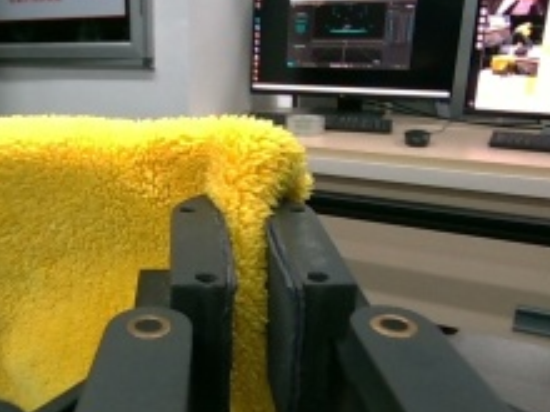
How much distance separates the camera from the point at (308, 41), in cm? 172.9
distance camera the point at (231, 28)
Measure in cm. 162.2
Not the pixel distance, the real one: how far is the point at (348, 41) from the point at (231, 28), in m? 0.357
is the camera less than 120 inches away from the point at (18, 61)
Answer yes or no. yes
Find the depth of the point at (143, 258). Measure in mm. 119
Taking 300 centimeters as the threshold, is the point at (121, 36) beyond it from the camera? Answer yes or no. no
